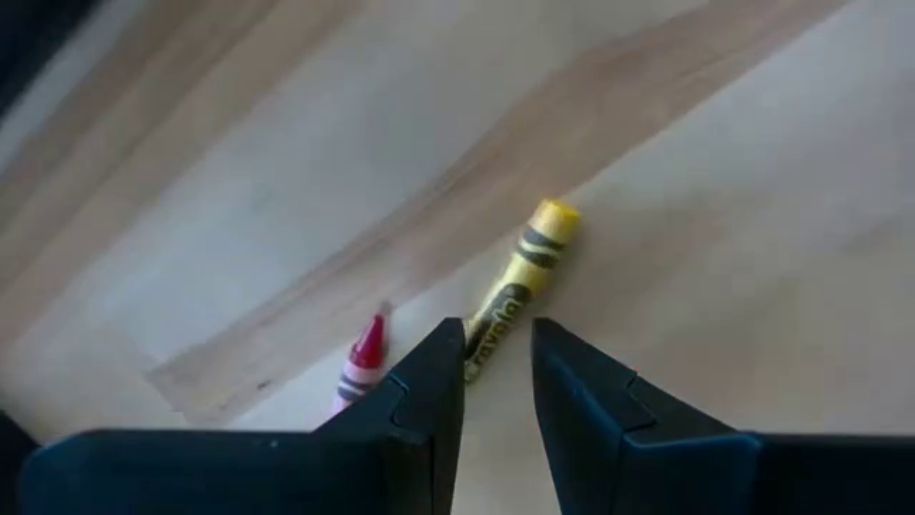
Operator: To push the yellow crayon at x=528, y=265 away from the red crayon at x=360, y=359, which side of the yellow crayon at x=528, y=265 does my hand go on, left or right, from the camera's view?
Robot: left
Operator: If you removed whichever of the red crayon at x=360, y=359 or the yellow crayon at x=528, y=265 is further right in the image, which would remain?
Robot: the red crayon
